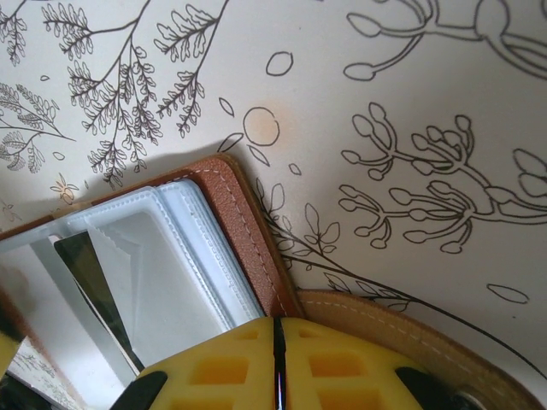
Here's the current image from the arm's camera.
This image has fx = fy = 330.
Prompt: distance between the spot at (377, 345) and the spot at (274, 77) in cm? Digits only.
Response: 6.0

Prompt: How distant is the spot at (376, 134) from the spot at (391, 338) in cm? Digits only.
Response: 4.7

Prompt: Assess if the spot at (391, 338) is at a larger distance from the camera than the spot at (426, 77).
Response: yes

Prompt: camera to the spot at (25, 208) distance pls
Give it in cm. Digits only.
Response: 15.2

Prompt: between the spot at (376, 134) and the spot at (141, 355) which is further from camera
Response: spot at (141, 355)

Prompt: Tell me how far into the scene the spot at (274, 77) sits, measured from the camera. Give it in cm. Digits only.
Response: 6.6

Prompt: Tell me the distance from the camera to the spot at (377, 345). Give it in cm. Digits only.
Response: 7.1

